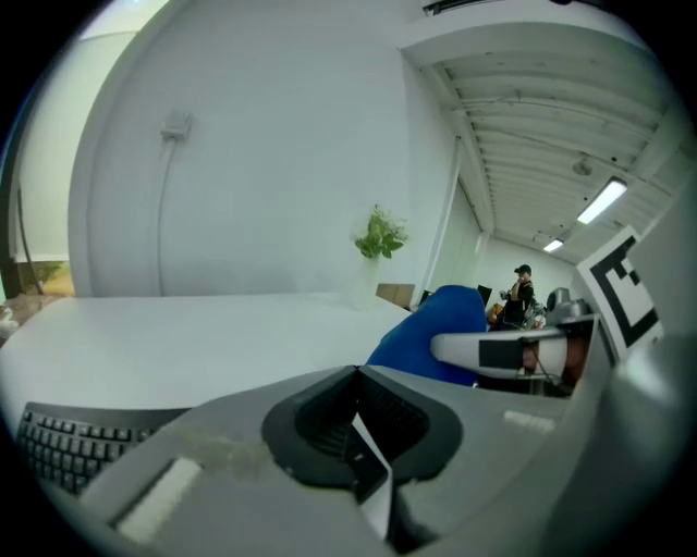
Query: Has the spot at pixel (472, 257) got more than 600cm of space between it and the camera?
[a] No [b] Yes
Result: a
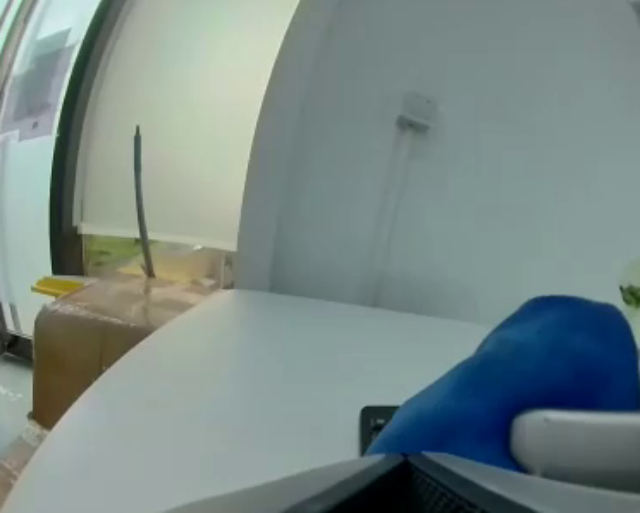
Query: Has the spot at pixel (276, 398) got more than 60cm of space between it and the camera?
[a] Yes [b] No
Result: b
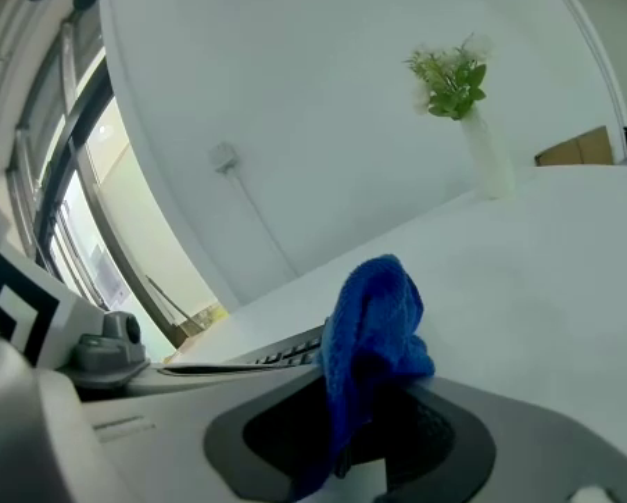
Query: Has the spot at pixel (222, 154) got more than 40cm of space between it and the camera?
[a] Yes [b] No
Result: a
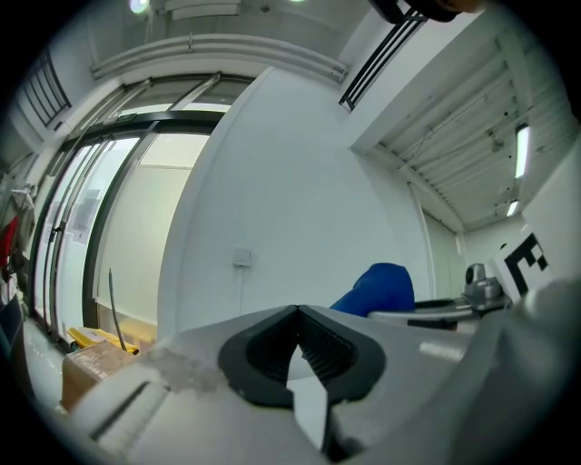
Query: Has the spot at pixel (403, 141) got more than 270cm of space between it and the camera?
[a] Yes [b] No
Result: b
